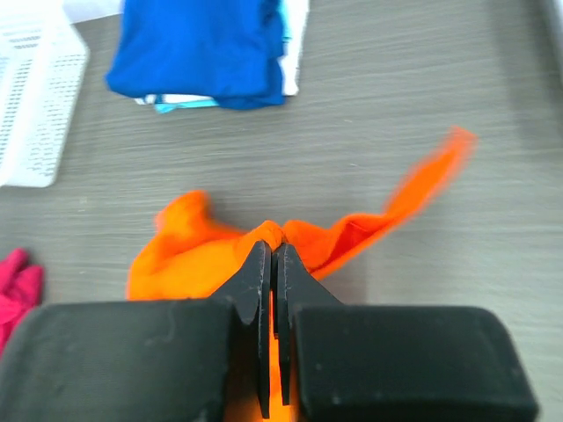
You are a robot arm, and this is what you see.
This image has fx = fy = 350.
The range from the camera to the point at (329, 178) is 18 inches.
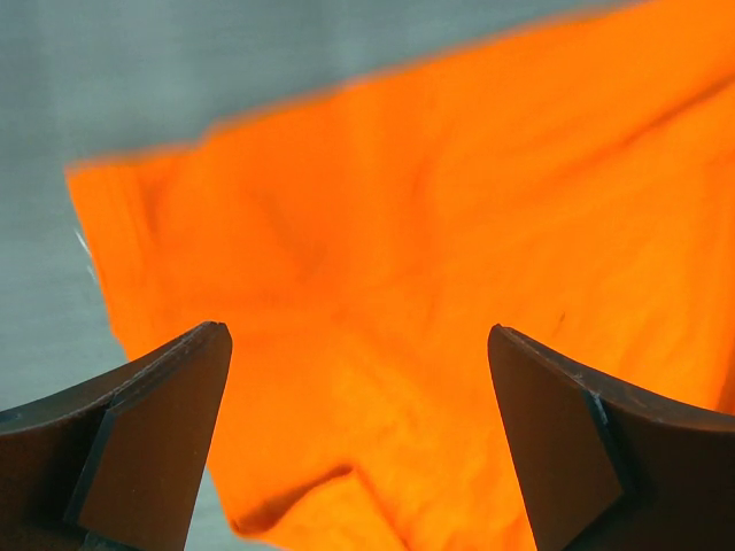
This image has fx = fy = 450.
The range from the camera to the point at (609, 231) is 10 inches.
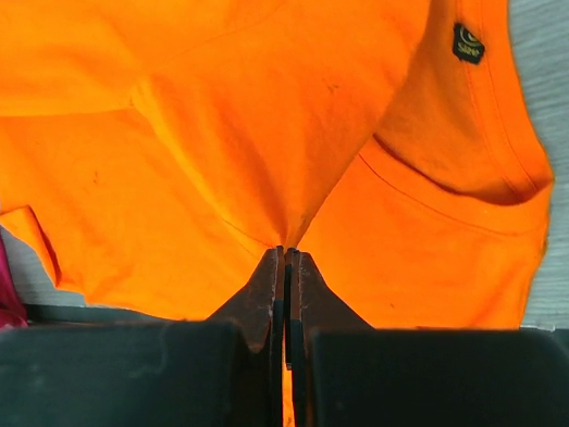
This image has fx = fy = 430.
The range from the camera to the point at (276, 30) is 8 inches.
